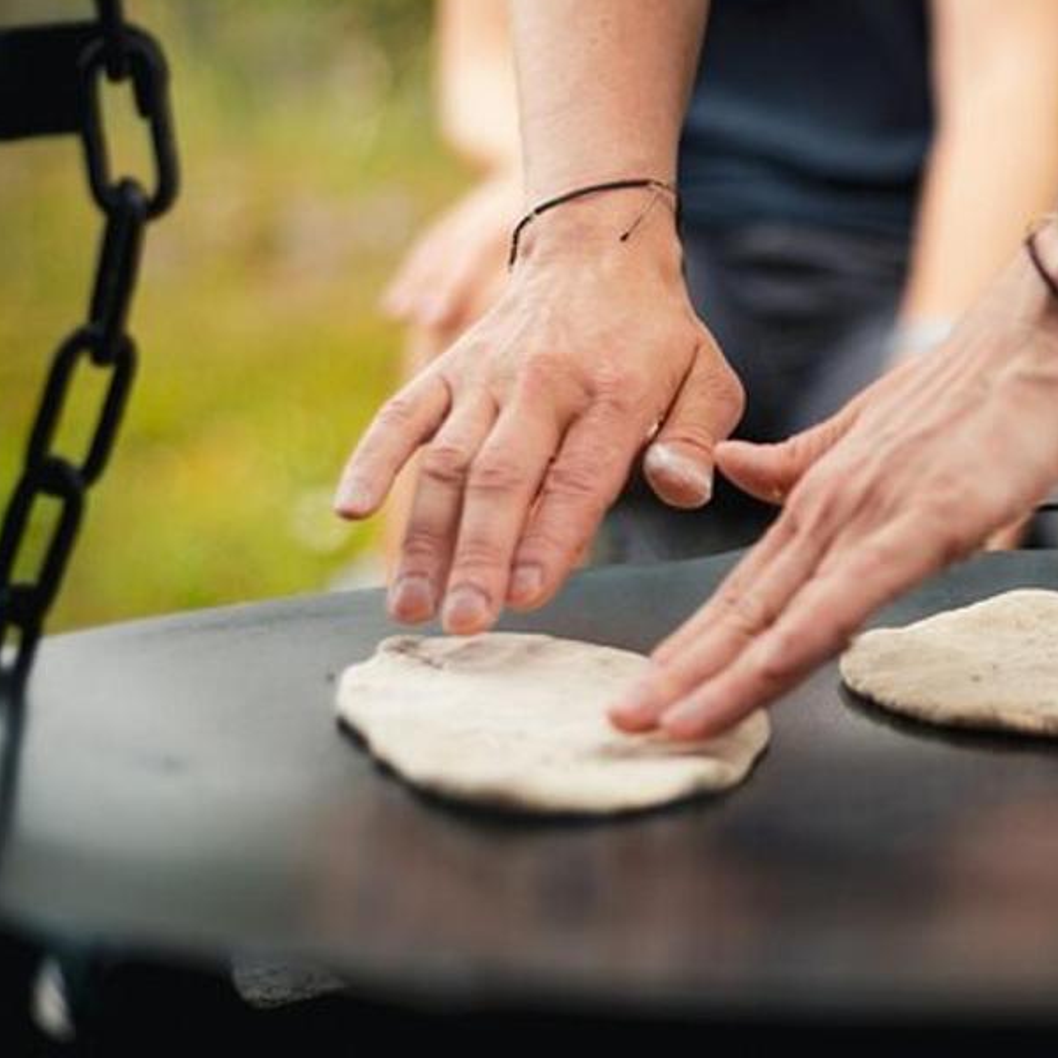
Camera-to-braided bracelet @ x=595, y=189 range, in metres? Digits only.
1.31
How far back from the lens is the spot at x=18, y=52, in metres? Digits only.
1.22
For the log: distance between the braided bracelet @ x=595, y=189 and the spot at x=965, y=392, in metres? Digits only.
0.23
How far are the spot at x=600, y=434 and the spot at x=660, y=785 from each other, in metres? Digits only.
0.18
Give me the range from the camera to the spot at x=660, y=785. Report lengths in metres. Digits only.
1.11
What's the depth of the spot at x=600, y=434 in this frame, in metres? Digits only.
1.25
